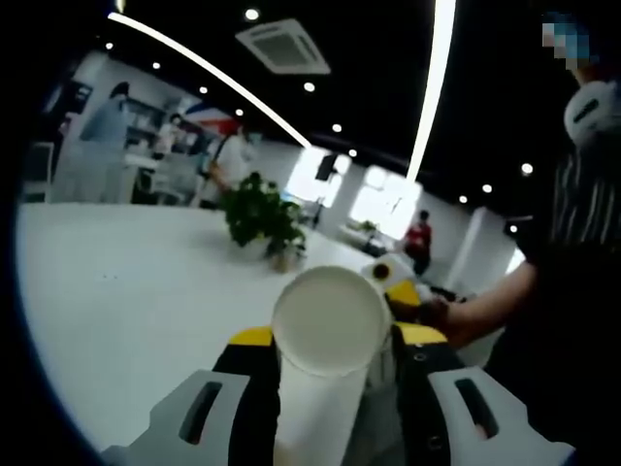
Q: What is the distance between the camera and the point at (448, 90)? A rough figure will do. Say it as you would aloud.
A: one hundred eighty-three centimetres
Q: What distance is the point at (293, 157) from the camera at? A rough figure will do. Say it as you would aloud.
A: five hundred fifty-four centimetres
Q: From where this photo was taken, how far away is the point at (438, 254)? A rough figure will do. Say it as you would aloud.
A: four hundred sixty-nine centimetres
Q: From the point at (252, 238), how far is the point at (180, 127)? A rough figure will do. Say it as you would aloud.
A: four hundred ninety-four centimetres
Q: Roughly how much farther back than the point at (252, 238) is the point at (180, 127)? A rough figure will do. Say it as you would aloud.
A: two hundred sixty-four centimetres
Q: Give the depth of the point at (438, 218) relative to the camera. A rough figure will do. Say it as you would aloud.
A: four hundred seventy-seven centimetres
